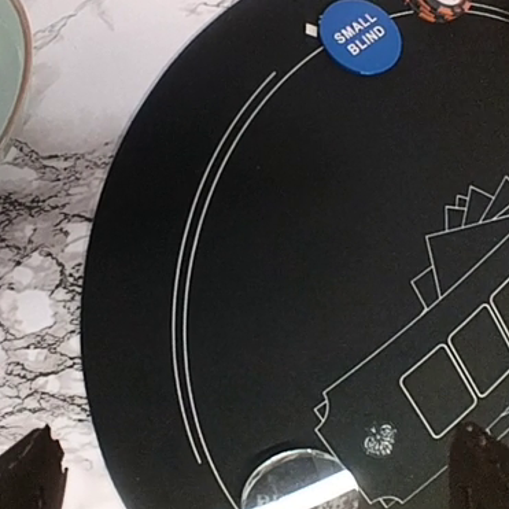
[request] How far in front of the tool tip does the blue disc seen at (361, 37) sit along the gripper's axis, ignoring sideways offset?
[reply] 20.0 centimeters.
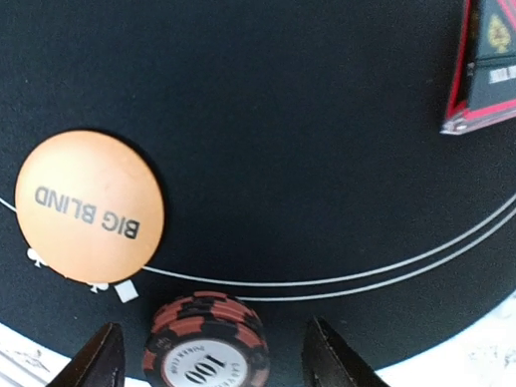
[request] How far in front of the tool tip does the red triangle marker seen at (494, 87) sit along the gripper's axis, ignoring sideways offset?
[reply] 3.1 centimeters.
